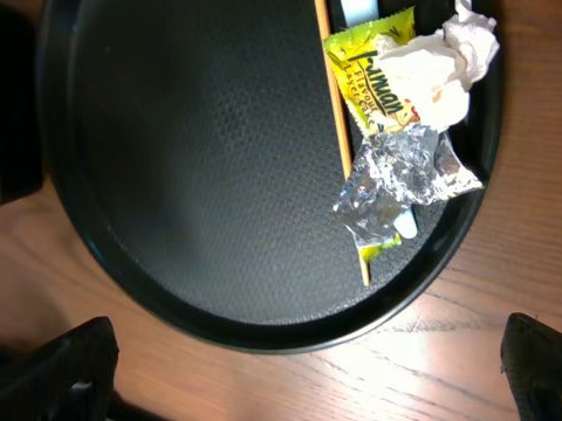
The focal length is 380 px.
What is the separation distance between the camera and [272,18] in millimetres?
259

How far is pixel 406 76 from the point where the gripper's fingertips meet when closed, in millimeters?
158

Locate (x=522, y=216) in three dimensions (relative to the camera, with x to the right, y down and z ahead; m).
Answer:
(0.152, 0.004, 0.226)

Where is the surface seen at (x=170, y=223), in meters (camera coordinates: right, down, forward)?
(-0.094, 0.012, 0.334)

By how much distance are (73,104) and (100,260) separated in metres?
0.14

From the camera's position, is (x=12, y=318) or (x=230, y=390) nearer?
(x=230, y=390)

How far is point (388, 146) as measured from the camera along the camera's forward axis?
0.22 meters

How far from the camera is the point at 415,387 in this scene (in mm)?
280

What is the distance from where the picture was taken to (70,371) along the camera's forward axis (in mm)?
79

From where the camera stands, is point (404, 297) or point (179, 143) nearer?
point (404, 297)

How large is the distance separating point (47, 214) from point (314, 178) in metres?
0.29

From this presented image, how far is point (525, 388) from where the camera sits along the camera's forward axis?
0.264ft

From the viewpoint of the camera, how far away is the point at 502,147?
0.730 feet

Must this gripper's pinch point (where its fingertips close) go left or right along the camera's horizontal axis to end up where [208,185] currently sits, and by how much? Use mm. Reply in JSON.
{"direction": "left", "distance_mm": 64}

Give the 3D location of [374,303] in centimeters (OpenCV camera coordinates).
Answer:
(6.7, 6.6, 26.7)

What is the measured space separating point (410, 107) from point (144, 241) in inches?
10.04

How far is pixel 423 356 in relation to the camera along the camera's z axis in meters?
0.27

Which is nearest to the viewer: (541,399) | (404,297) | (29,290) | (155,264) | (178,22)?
(541,399)

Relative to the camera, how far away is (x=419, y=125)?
0.693 feet

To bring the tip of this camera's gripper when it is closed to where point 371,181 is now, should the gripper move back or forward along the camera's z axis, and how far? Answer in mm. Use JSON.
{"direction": "forward", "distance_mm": 132}

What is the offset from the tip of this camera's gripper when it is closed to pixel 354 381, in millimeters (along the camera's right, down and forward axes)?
(52, 103, 206)

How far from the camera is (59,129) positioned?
1.149 feet

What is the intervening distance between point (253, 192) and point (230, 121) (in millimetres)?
57

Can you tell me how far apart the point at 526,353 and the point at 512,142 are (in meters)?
0.18

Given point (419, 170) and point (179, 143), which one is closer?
point (419, 170)

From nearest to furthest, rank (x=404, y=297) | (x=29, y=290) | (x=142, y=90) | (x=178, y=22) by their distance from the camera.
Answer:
(x=404, y=297) < (x=178, y=22) < (x=142, y=90) < (x=29, y=290)

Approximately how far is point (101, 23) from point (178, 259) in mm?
203
